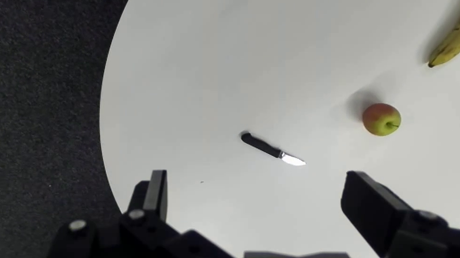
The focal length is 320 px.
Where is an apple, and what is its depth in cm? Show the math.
Position in the image: (380, 114)
Endpoints: (381, 103), (381, 136)
Apparent size = 136 - 103 = 33 px
Actual size ≈ 6.7 cm
Distance = focal length × actual size / apparent size = 320 × 6.7 / 33 = 65.0 cm
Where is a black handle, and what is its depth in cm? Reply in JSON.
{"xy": [250, 140], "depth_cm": 72.7}
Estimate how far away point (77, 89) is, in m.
1.41
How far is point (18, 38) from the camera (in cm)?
130.4
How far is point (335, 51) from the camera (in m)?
0.65
